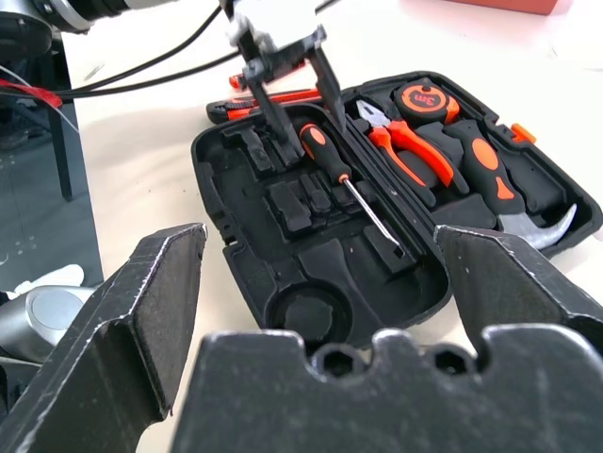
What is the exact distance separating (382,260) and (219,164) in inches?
6.99

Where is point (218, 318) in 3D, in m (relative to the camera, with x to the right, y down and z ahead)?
(-0.058, 0.070, 0.275)

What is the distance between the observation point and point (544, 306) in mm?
62

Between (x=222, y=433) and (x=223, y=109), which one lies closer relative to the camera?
(x=222, y=433)

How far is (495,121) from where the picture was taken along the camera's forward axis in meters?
0.366

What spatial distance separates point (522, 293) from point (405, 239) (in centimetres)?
22.6

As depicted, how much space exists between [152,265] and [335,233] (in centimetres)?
24.3

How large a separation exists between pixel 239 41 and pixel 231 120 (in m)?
0.114

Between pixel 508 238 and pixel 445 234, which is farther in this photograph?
pixel 445 234

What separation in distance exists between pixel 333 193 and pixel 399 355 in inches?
10.63

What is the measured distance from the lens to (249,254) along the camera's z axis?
27.9 cm

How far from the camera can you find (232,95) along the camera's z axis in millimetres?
446

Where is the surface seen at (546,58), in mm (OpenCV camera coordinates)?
(330, -218, 492)

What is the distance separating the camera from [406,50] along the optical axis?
0.508m

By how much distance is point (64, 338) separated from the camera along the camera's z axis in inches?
2.22

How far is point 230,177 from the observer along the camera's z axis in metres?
0.349

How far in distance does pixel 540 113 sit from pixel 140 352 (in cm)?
48.5

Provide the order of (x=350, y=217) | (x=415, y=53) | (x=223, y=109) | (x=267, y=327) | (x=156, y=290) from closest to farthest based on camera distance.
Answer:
(x=156, y=290) < (x=267, y=327) < (x=350, y=217) < (x=223, y=109) < (x=415, y=53)

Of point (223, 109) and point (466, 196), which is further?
point (223, 109)

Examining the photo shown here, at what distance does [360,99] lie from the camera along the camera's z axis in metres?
0.397

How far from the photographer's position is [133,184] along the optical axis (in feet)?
1.184

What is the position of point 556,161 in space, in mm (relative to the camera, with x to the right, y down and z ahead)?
(254, -60, 365)

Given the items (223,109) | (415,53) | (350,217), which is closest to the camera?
(350,217)
